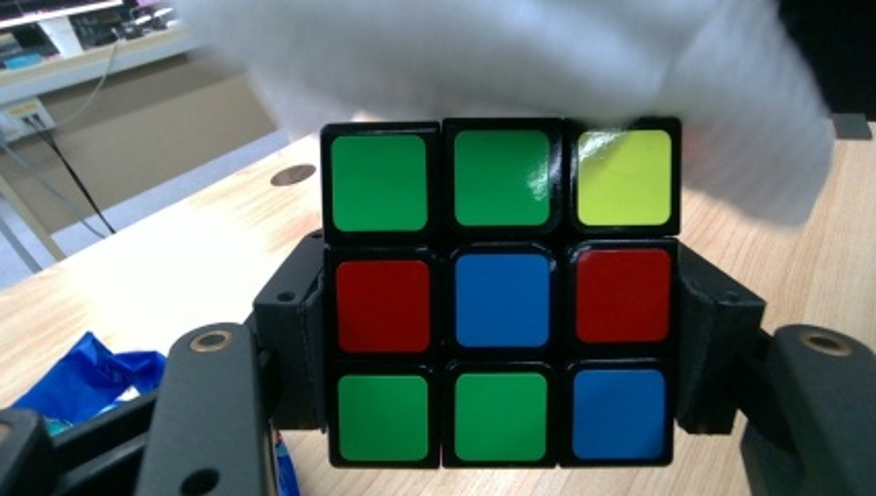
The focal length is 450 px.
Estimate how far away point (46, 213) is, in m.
1.256
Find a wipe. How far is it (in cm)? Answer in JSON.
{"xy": [538, 71], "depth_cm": 7.7}
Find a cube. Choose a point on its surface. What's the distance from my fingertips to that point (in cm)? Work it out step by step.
Where the fingertips would meet: at (477, 255), depth ≈ 11.2 cm
Cube: at (501, 296), depth ≈ 7.5 cm
Forward = object depth - fingertip depth = 7.5 - 11.2 = -3.7 cm
Right of the fingertips ≈ 0.1 cm
Down from the fingertips ≈ 0.6 cm
Straight-line distance = √(forward² + right² + down²) = √((-3.7)² + 0.1² + 0.6²) = 3.7 cm
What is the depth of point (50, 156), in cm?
122.2
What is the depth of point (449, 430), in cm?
8.0
